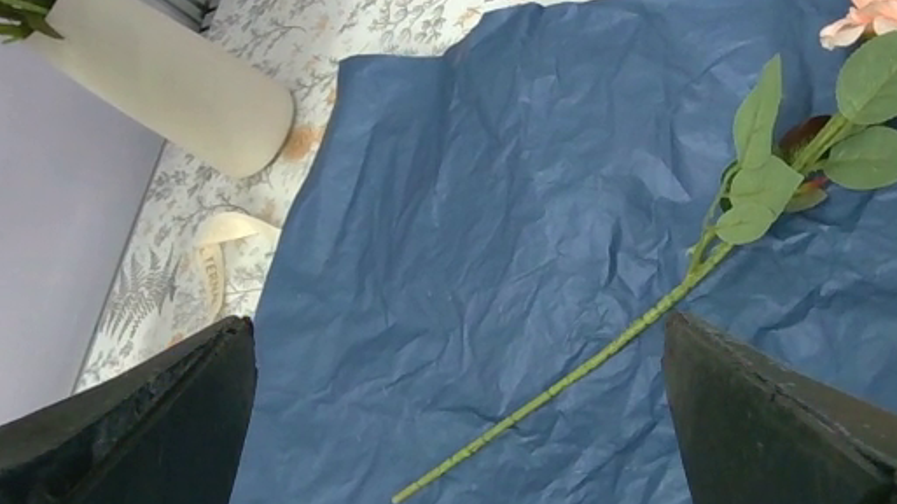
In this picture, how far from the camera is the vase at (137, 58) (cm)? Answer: About 58cm from the camera.
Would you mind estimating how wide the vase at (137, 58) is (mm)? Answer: Maybe 84mm.
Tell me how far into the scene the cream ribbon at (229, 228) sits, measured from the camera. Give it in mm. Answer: Close to 667mm.
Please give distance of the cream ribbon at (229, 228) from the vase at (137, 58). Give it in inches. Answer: Straight line: 6in.
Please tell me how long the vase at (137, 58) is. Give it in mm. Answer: Around 207mm, longest side.
